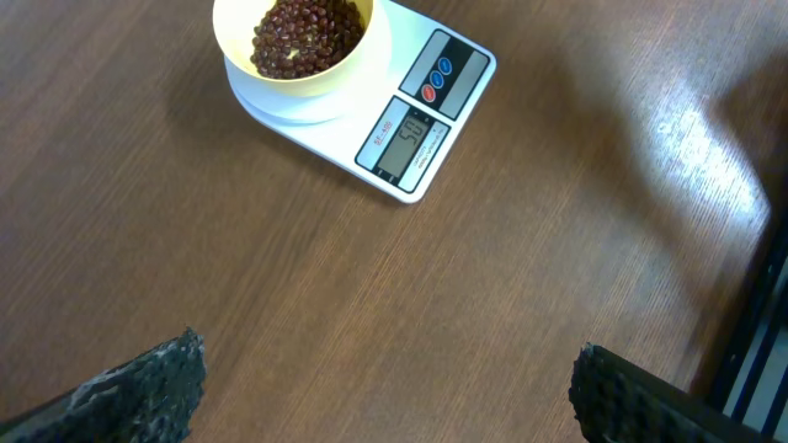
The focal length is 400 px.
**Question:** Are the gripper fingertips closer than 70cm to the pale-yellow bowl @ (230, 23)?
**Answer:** yes

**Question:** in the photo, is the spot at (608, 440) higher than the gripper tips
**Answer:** no

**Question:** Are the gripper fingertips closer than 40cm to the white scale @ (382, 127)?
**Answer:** yes

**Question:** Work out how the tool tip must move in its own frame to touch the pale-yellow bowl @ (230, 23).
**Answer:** 12.4cm left, then 7.5cm up, then 26.5cm forward

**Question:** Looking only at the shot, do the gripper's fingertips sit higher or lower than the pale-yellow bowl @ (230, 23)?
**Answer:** lower

